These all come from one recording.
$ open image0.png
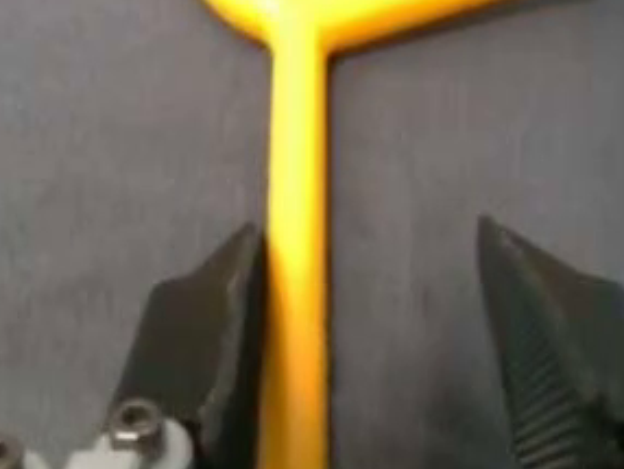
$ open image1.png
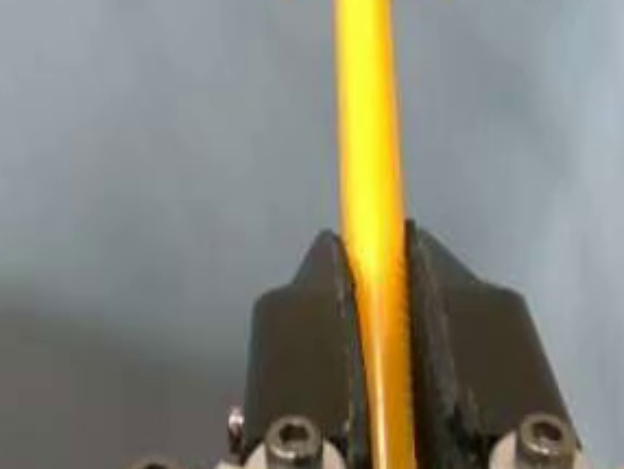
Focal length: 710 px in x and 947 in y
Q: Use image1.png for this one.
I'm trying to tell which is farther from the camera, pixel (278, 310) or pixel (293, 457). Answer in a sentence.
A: When pixel (278, 310) and pixel (293, 457) are compared by camera distance, the farther is pixel (278, 310).
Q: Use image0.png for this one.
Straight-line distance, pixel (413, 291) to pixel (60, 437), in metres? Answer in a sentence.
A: The estimated distance from pixel (60, 437) to pixel (413, 291) is 0.077 m.
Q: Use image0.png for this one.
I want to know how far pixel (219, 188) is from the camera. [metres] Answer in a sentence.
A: The camera is separated from pixel (219, 188) by 0.157 m.
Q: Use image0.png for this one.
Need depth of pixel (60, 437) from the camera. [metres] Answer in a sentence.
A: The distance between the lens and pixel (60, 437) is 0.138 m.
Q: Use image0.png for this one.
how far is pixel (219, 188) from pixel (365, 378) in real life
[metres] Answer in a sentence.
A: The segment joining pixel (365, 378) and pixel (219, 188) has a length of 0.045 m.
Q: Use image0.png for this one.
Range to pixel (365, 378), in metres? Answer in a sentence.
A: Looking through the camera, pixel (365, 378) is about 0.150 m away.
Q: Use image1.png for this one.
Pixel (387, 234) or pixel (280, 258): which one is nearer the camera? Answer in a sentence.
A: Depth-wise, of pixel (387, 234) and pixel (280, 258), the nearer is pixel (387, 234).
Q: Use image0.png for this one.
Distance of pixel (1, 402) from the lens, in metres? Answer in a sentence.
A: Pixel (1, 402) sits 0.140 m from the camera.
